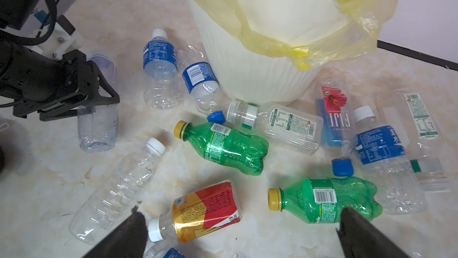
Which object has the larger distance to the gripper's fingertips, the green bottle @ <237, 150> or the white cap @ <362, 112>?

The white cap.

Toward the green bottle in the image: is the yellow cap @ <275, 194> moved up or down?

Up.

Does the gripper lie to the right of the yellow cap @ <275, 194> in the frame? Return a boolean.

False

